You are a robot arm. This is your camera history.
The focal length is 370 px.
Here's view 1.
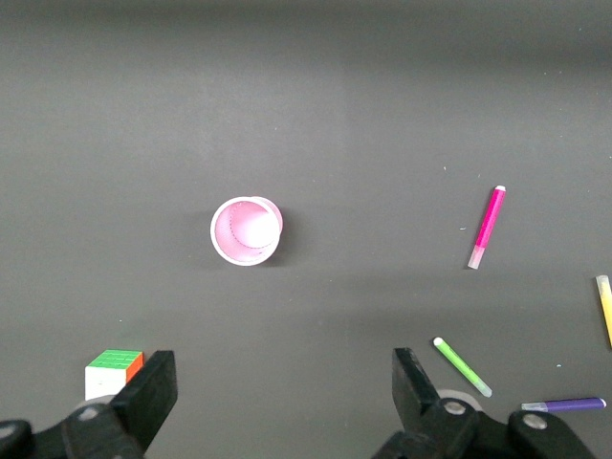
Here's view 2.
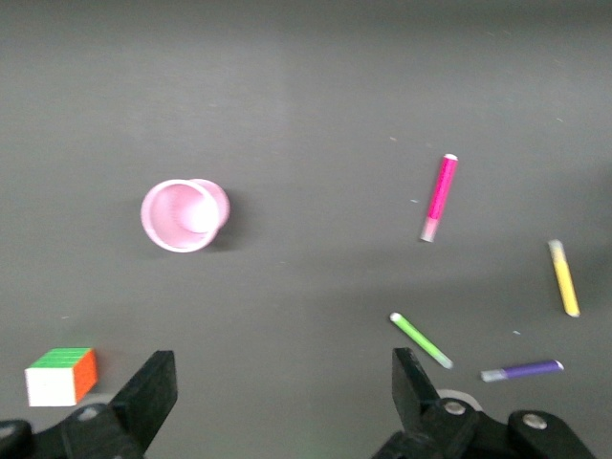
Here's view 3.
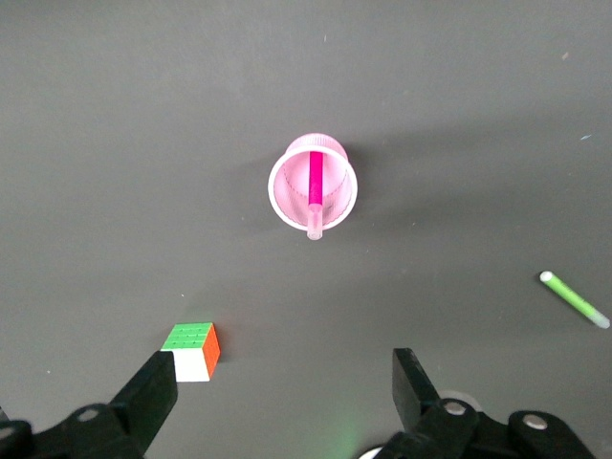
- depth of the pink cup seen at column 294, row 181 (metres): 0.462
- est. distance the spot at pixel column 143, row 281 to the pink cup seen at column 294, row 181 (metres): 0.271
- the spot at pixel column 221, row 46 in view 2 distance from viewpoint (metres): 0.506
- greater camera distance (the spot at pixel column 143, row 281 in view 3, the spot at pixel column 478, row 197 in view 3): spot at pixel column 143, row 281 in view 3
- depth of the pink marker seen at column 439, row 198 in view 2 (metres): 0.549
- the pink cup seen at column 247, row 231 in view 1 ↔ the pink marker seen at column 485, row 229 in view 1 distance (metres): 0.365
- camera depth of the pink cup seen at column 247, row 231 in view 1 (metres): 0.568
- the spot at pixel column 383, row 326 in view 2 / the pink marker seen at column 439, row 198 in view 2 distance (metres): 0.218
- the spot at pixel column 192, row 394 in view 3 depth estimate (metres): 0.621
